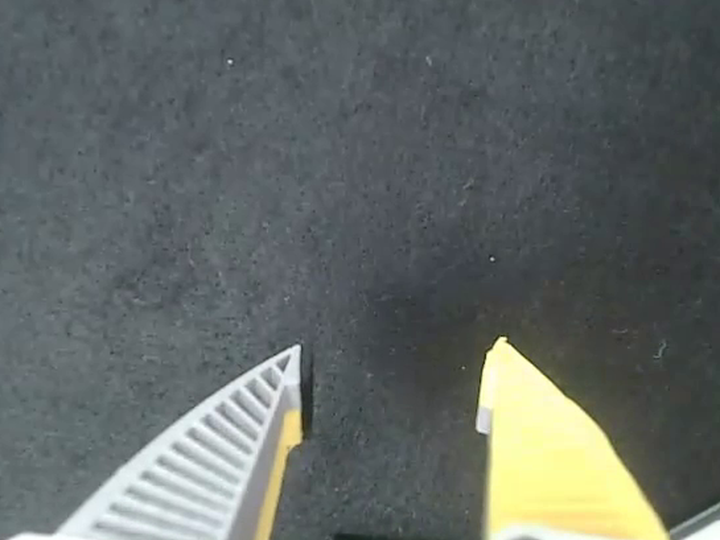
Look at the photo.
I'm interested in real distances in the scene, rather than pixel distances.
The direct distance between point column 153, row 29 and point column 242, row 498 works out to 4.1 in.
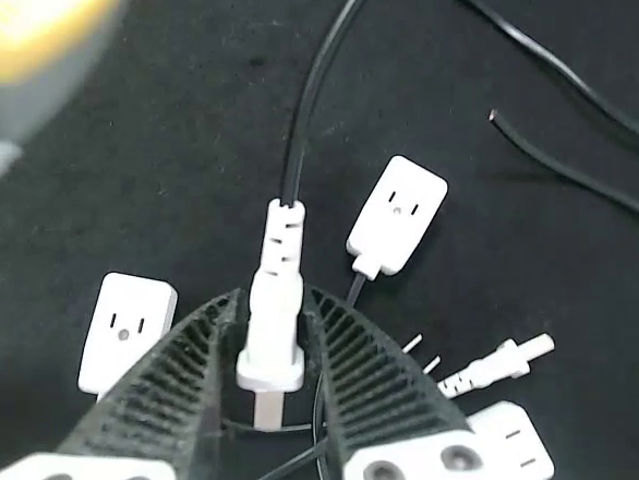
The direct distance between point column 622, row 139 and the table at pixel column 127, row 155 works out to 10.2 in.
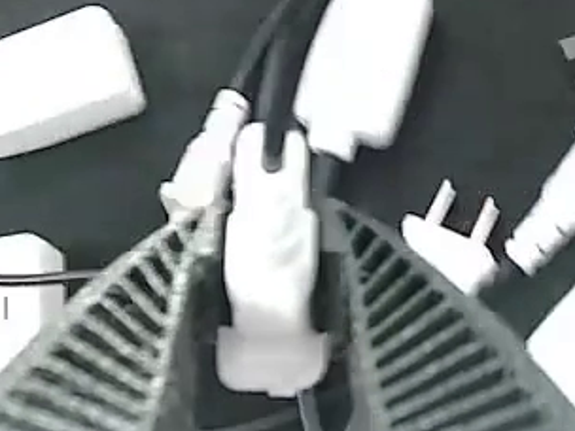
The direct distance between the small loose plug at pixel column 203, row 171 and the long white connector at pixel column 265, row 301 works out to 4.3 in.
